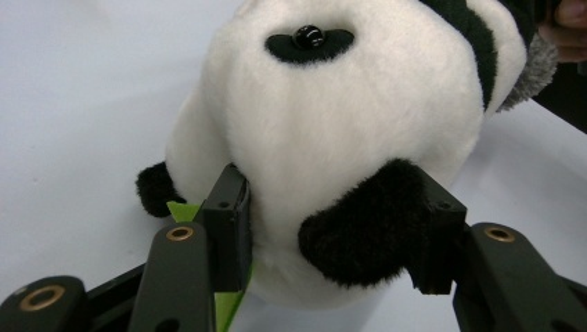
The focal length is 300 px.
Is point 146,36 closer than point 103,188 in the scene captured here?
No

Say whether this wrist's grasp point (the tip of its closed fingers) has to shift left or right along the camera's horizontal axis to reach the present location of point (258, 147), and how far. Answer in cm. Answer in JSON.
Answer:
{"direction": "left", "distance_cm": 1.9}

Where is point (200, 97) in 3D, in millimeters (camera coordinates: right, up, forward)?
(-31, 23, 99)

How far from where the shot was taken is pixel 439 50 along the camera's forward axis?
102 millimetres

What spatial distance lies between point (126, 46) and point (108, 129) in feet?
0.279

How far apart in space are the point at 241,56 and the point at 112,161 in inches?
4.61

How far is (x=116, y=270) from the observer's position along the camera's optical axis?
0.132 m

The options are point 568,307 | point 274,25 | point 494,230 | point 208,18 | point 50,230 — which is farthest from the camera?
point 208,18

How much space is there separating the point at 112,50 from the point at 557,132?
0.537 m

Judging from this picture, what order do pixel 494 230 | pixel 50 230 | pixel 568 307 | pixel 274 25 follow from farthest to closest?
pixel 50 230 → pixel 274 25 → pixel 494 230 → pixel 568 307

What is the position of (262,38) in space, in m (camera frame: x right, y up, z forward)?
(-0.009, 0.038, 0.089)

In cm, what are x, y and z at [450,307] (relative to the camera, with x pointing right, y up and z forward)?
(9.5, -8.6, 18.1)

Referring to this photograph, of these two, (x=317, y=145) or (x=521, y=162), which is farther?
(x=521, y=162)

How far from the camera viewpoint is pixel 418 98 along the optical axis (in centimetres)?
9.9

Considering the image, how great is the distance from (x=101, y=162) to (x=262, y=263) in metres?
0.117

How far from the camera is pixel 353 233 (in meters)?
0.081

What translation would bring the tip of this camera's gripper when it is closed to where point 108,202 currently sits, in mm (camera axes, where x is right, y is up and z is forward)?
(-102, -11, 36)

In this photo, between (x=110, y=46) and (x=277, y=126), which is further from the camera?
(x=110, y=46)

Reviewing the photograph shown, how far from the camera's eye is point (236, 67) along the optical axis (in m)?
0.086

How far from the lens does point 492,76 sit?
121 millimetres

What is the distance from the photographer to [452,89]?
4.06 inches

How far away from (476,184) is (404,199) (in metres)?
0.236

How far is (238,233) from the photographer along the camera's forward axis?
75 millimetres

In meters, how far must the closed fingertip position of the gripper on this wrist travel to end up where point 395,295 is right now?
0.102

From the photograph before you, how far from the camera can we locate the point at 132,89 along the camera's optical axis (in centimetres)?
19.9

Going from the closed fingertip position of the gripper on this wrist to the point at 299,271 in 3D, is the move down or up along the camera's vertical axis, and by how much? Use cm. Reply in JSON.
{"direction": "down", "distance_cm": 2.5}
